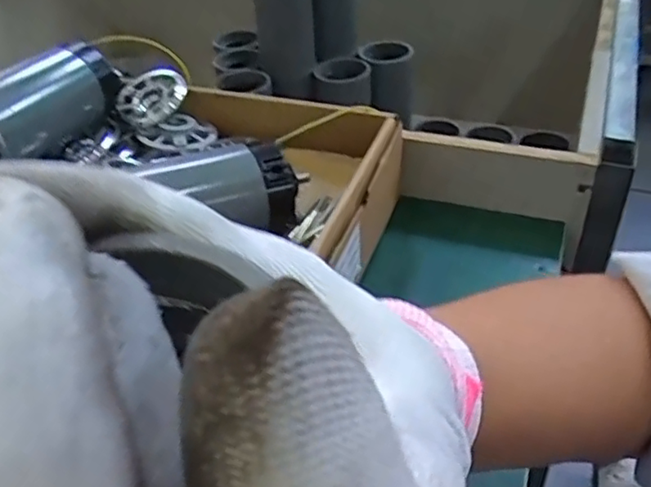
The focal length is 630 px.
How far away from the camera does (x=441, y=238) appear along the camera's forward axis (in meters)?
0.60

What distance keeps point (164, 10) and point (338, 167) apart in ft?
2.74

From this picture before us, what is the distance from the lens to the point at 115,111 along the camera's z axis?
2.148ft

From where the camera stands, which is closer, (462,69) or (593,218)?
(593,218)

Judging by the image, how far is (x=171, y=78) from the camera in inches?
25.76

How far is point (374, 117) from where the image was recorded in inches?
23.18

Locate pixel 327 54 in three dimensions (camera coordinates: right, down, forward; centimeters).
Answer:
(0.3, -27.2, 90.6)

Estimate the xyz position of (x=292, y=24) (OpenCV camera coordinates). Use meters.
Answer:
(-0.045, -0.298, 0.854)

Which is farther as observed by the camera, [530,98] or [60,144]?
[530,98]

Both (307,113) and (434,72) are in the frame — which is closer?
(307,113)

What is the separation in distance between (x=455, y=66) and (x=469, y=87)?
114 mm

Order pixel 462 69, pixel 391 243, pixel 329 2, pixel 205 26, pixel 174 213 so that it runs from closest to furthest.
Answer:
1. pixel 174 213
2. pixel 391 243
3. pixel 329 2
4. pixel 205 26
5. pixel 462 69

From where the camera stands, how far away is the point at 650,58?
243.0 cm

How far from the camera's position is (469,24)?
131.2cm

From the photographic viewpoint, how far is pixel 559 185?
585 millimetres

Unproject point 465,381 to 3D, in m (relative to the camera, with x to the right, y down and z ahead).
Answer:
(0.038, 0.038, 0.172)

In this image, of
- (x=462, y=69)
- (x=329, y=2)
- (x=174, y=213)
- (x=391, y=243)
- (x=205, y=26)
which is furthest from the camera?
(x=462, y=69)

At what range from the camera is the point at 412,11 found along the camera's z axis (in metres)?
1.30

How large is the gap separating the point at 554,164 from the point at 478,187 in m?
0.07

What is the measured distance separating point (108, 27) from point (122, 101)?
837 mm

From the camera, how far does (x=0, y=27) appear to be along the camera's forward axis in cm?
120.5

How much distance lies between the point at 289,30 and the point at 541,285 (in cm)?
67.1

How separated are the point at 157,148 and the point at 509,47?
1.03 meters
